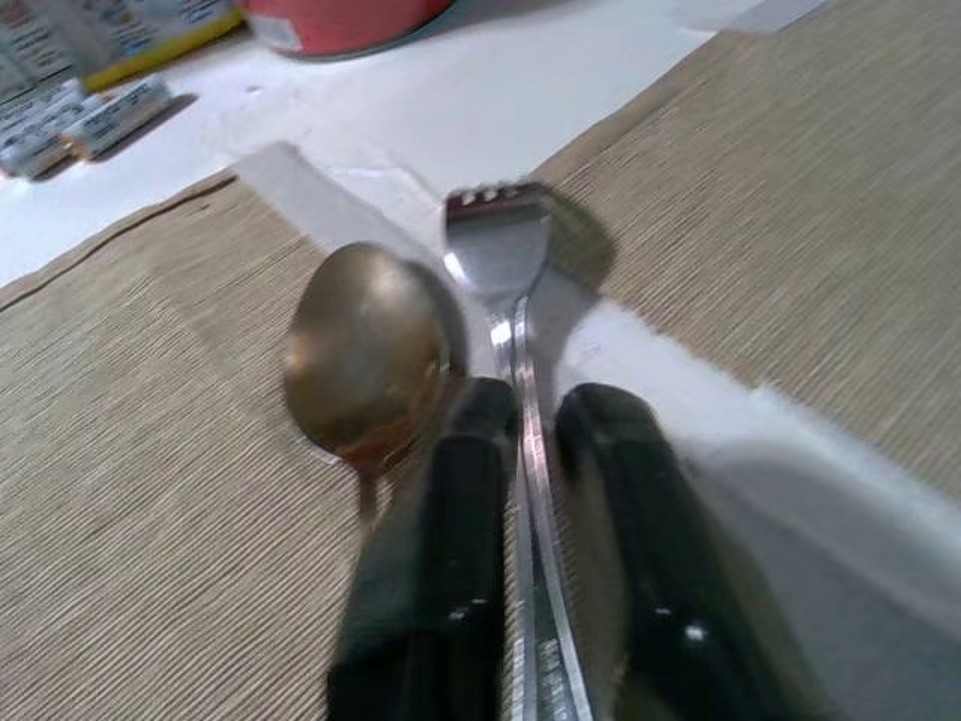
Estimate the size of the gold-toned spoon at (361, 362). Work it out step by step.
Actual size ≈ 5.3 cm
Endpoints: (315, 442), (416, 271)
Size in the image = √((416 − 315)² + (442 − 271)²) = 199 px
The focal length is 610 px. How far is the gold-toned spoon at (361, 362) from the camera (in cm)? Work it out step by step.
Depth = focal length × actual size / size in the image = 610 × 5.3 / 199 = 16.2 cm
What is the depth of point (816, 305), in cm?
14.1
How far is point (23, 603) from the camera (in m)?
0.14
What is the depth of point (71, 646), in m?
0.13
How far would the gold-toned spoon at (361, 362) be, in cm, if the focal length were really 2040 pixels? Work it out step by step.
Depth = focal length × actual size / size in the image = 2040 × 5.3 / 199 = 54.3 cm
